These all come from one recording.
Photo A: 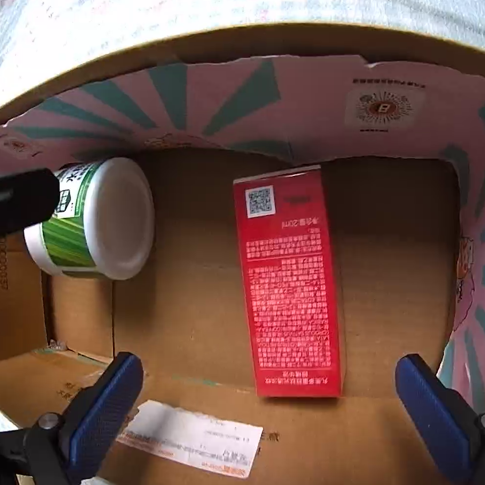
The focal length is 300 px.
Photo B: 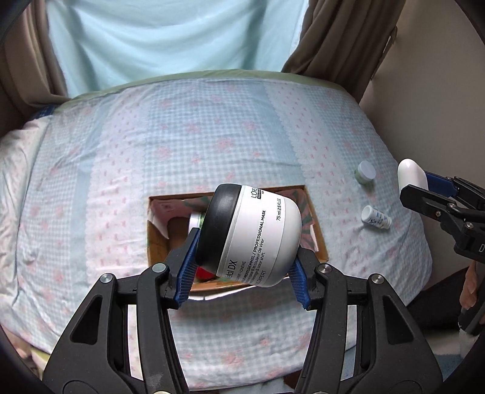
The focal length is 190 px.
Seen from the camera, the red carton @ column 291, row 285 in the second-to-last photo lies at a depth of 13 centimetres.
